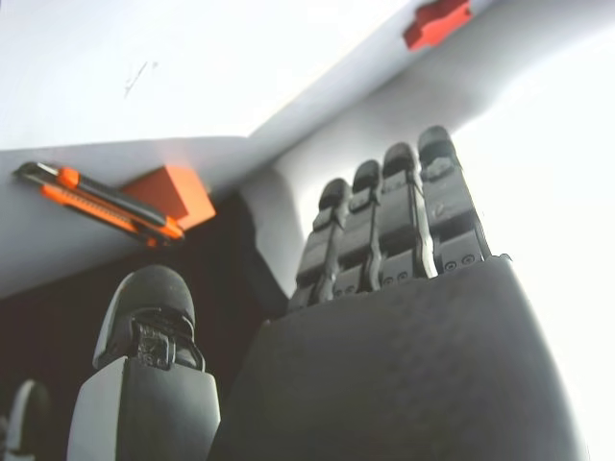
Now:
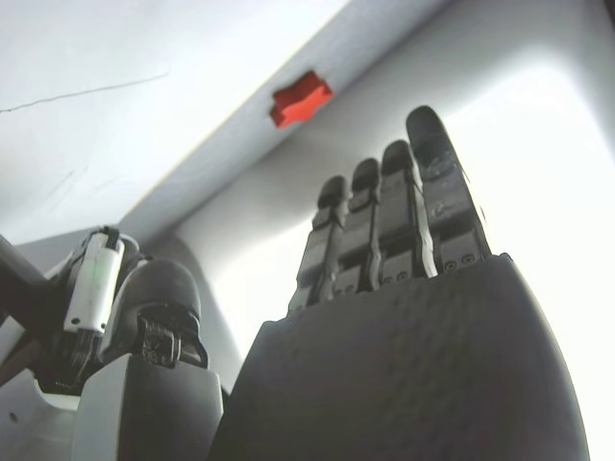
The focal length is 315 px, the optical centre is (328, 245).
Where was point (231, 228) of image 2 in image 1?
[329, 162]
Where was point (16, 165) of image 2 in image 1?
[219, 41]
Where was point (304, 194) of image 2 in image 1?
[410, 130]
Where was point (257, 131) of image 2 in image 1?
[387, 53]
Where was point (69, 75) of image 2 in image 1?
out of view
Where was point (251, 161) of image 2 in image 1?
[363, 92]
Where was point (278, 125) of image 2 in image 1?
[409, 47]
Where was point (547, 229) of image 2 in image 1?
out of view
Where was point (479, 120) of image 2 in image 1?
out of view
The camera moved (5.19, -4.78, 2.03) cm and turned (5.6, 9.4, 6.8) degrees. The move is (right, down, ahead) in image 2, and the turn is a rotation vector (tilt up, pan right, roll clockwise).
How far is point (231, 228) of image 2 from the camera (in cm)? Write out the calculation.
Same point in image 1: (329, 162)
Lens distortion: small
With the camera's turn undone = (329, 162) rotated by (-5.6, -9.4, -6.8) degrees = (269, 197)
Parallax in x = 269 − 231 = 38 px
Pixels from centre = 269 − 328 = -59 px
Depth = (focal length × move right − pixels from centre × move ahead) / parallax = (315 × 5.19 − (-59) × 2.03) / 38 = (1634.85 − (-119.77)) / 38 = 1754.62 / 38 = 46.2 cm
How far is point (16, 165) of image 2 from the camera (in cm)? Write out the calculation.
Same point in image 1: (219, 41)
Lens distortion: too large to triangulate
Depth ≈ 15.1 cm
